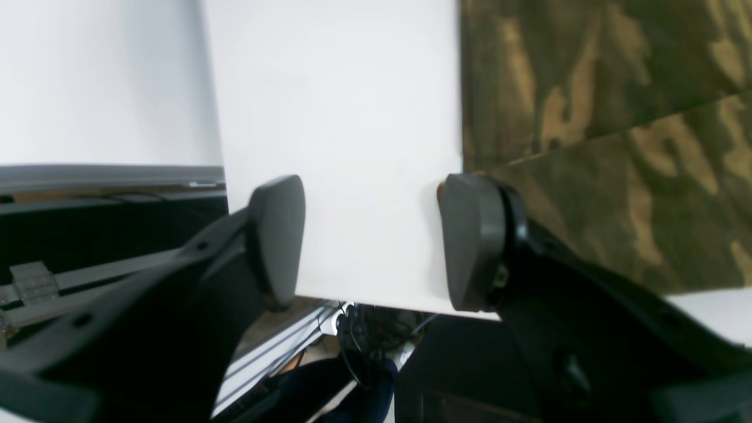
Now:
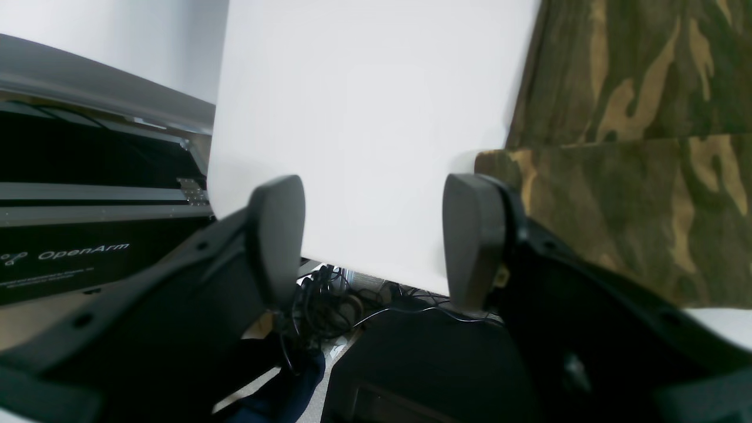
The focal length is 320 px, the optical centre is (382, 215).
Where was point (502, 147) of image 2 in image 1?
[460, 171]
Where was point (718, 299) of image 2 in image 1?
[695, 285]
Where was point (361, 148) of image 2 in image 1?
[343, 199]
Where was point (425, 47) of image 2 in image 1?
[373, 100]
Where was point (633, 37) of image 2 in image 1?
[553, 45]
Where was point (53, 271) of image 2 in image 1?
hidden
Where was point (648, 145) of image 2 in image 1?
[591, 145]
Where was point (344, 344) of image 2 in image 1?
[411, 350]
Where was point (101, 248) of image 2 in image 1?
hidden
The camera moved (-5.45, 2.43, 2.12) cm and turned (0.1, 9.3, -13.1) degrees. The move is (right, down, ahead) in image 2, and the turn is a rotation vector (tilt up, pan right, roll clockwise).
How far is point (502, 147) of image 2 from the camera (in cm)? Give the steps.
Match in image 1: (460, 171)
Lens distortion: small
Corrected for the turn = (460, 171) rotated by (-0.1, -9.3, 13.1) degrees = (415, 185)
Disparity in x = 415 − 502 = -87 px
Pixels from centre = 415 − 382 = 33 px
Depth = (focal length × move right − pixels from centre × move ahead) / disparity = (320 × (-5.45) − 33 × 2.12) / (-87) = (-1744 − 69.96) / (-87) = -1813.96 / (-87) = 20.9 cm
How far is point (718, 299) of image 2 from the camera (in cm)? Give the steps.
Match in image 1: (695, 285)
Lens distortion: small
Corrected for the turn = (695, 285) rotated by (-0.1, -9.3, 13.1) degrees = (587, 332)
Disparity in x = 587 − 718 = -131 px
Pixels from centre = 587 − 382 = 205 px
Depth = (focal length × move right − pixels from centre × move ahead) / disparity = (320 × (-5.45) − 205 × 2.12) / (-131) = (-1744 − 434.6) / (-131) = -2178.6 / (-131) = 16.6 cm
